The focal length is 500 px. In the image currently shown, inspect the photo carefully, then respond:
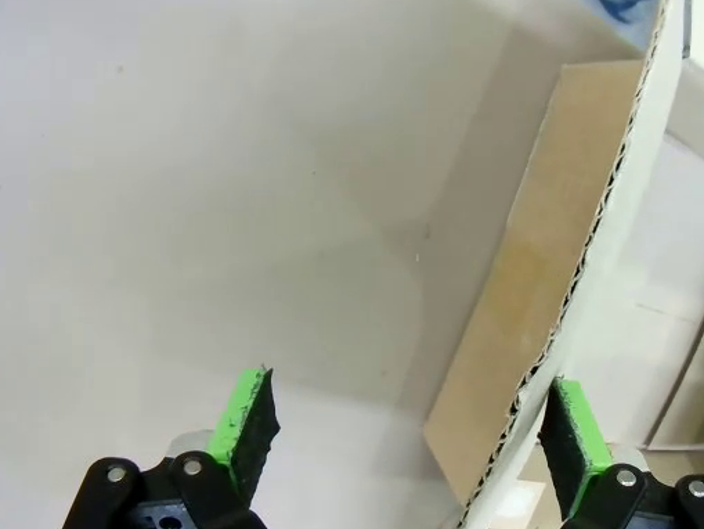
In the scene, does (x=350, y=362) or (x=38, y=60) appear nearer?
(x=38, y=60)

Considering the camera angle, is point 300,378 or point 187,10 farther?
point 300,378

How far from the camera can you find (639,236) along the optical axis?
12.19 inches

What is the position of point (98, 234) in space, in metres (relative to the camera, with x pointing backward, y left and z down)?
(-0.249, 0.138, -0.016)

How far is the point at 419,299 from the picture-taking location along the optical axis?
29.4 centimetres

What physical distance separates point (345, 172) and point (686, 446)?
1.335 feet

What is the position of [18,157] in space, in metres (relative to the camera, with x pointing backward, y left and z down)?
(-0.228, 0.183, -0.058)

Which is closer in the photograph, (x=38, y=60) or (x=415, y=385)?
(x=38, y=60)

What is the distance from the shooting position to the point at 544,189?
264 mm

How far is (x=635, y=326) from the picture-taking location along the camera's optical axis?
0.331 m

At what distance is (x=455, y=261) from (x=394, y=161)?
70 millimetres

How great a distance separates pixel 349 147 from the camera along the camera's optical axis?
10.35 inches

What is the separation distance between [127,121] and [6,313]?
13.6 cm

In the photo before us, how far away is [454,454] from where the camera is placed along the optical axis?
27.8 centimetres

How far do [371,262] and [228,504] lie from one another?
0.667 ft

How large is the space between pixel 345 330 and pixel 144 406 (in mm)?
131

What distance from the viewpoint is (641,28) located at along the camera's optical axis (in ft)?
0.897

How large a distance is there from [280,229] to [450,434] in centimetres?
15.7

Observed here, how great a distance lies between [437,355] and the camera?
0.306 m

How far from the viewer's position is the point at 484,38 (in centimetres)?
25.9

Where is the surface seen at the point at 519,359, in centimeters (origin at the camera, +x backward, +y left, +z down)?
(-24.8, -8.7, 5.0)
